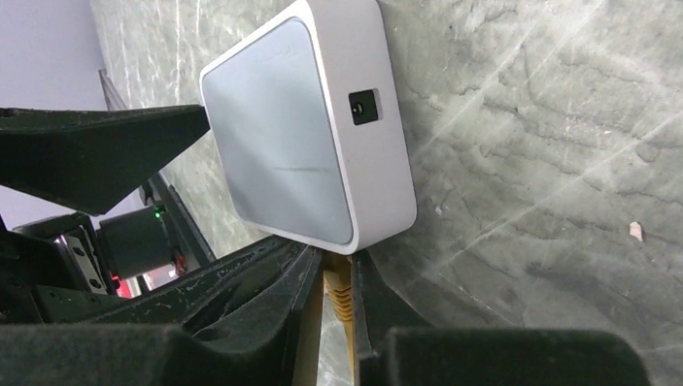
### how much deeper in the frame is the yellow plug seen at (338, 297) than the spot at (277, 45)
Round it.
Around 1 inch, I think.

### how much deeper in the frame is the spot at (487, 279) than the spot at (544, 37)
Round it.
Around 1 inch, I think.

### how much deeper in the frame is the spot at (246, 289) than the spot at (406, 169)
Round it.
Around 1 inch, I think.

### distance camera the spot at (293, 369)
Round it.
That's 3 inches.

